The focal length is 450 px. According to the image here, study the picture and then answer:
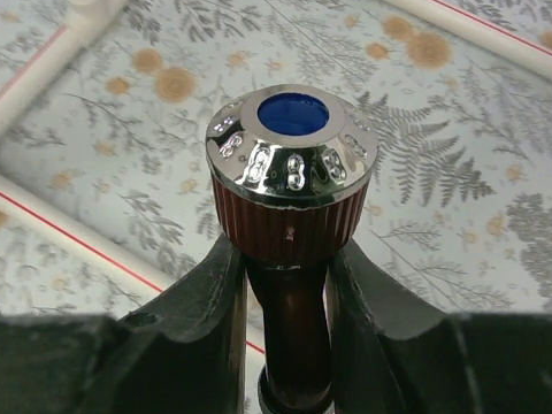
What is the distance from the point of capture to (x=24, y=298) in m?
0.383

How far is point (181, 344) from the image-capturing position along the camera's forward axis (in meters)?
0.050

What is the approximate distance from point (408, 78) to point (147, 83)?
0.858 ft

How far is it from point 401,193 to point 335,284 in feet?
1.057

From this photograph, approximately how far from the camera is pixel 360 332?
0.072 metres

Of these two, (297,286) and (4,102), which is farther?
(4,102)

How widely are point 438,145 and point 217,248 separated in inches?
14.02

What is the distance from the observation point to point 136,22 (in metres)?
0.463

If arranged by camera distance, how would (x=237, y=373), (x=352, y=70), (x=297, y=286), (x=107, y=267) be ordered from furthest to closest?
(x=352, y=70), (x=107, y=267), (x=297, y=286), (x=237, y=373)

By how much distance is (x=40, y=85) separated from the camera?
422mm

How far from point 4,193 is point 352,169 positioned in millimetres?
374

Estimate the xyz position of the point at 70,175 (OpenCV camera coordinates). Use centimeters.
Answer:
(-18.6, -2.9, 41.4)

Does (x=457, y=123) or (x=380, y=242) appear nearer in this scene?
(x=380, y=242)

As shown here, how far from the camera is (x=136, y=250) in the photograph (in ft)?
1.292

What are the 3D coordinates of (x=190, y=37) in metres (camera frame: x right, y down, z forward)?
(-0.088, -0.175, 0.458)

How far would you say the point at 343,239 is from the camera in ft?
0.371

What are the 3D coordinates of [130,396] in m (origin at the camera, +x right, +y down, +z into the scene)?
(-0.014, 0.018, 0.044)

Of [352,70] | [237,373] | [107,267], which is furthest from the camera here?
[352,70]

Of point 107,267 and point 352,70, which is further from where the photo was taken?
point 352,70

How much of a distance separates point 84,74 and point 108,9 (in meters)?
0.068

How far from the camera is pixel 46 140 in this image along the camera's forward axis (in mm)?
424

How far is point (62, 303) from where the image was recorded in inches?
15.02

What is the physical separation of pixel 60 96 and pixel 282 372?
0.405 metres
